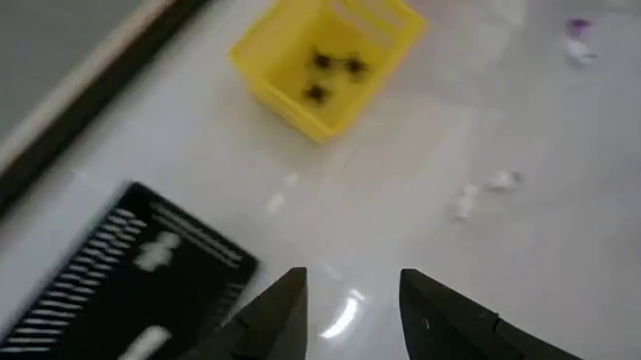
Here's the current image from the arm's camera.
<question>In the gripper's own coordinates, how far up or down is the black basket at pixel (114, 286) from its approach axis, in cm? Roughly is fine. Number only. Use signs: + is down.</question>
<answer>10</answer>
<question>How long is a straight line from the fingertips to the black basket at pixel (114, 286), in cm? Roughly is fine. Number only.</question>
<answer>25</answer>
